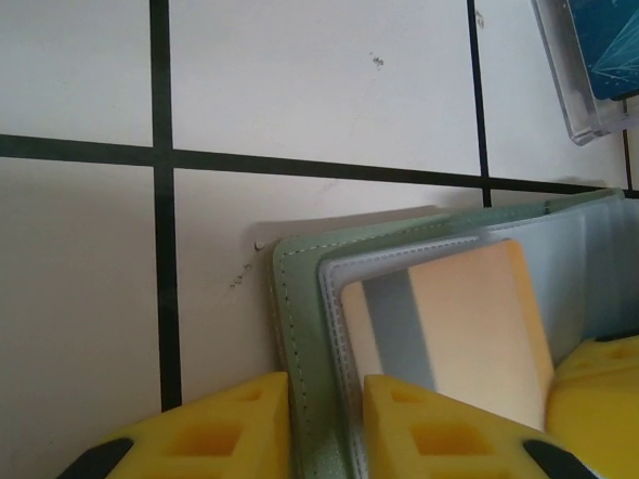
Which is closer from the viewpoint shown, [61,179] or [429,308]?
[61,179]

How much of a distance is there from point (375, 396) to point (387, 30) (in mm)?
98

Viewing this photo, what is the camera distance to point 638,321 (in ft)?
0.541

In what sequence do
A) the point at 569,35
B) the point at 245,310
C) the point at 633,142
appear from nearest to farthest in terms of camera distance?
the point at 245,310, the point at 569,35, the point at 633,142

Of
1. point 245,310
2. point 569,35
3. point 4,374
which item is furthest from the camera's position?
point 569,35

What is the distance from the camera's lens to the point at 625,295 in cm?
16.2

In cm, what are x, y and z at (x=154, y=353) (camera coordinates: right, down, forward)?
(-3.2, 2.2, 8.3)

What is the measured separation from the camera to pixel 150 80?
87mm

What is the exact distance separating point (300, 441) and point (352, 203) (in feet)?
0.187

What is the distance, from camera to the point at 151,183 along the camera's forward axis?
8.5cm

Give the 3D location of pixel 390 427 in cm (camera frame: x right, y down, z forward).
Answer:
(1.1, 3.0, 6.8)

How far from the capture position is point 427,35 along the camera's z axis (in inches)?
5.10

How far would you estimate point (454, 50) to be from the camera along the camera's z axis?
0.135 m

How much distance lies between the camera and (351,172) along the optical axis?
4.36 inches

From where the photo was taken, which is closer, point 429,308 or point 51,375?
point 51,375

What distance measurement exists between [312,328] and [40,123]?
66mm

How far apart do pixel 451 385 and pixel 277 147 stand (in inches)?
2.83

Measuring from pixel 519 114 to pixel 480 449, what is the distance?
0.124 m

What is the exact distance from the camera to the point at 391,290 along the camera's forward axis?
10.3cm

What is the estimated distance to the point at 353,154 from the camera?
0.112 metres

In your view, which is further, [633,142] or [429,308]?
[633,142]

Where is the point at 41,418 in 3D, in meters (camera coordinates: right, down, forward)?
(-0.048, 0.031, 0.073)
